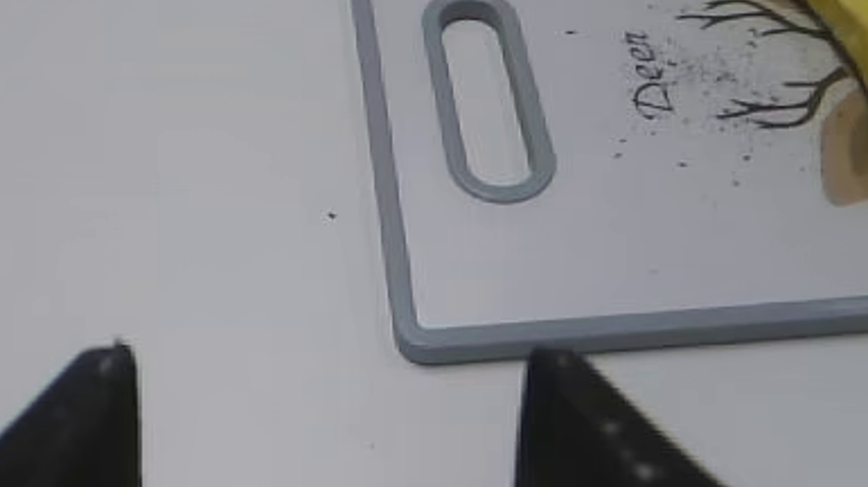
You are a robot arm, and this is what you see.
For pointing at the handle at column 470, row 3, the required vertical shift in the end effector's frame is down.
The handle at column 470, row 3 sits 366 mm from the gripper's fingertips.
